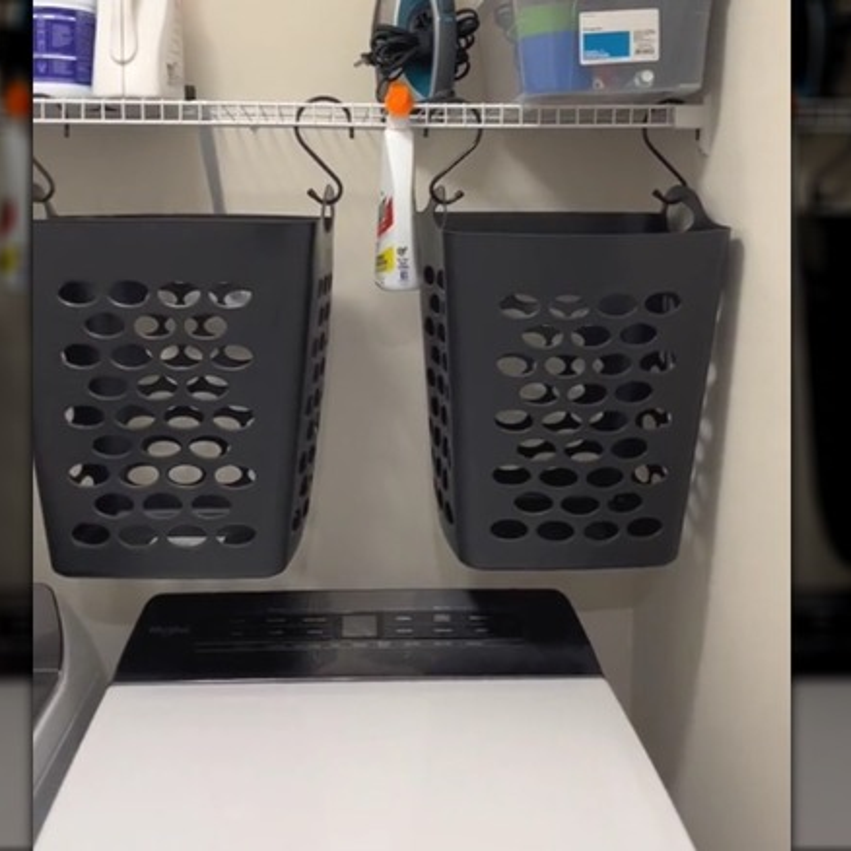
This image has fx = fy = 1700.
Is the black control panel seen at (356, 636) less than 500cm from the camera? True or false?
True.
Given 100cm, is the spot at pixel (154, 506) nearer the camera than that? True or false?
False.
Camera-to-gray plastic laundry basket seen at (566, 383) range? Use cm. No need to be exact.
Approx. 219cm.
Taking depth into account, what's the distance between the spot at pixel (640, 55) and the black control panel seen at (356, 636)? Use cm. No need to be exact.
Approx. 87cm.
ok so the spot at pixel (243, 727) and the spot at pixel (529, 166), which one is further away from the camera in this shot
The spot at pixel (529, 166).
